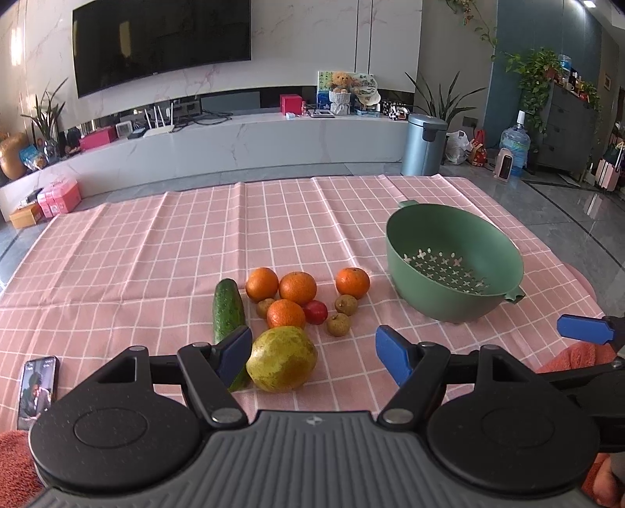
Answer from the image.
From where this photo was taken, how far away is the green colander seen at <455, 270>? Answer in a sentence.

The distance between the lens and the green colander seen at <455, 270> is 0.42 m.

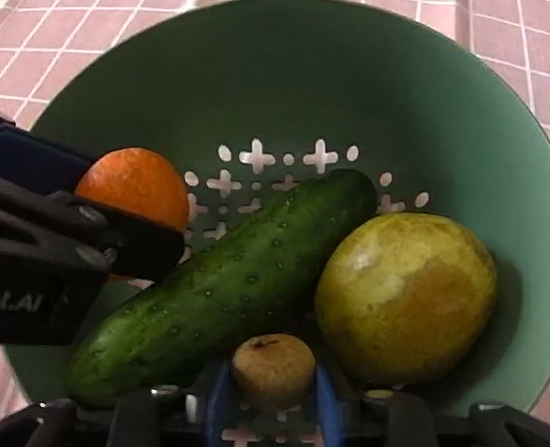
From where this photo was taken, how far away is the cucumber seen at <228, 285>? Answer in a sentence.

The distance between the lens and the cucumber seen at <228, 285> is 0.17 m.

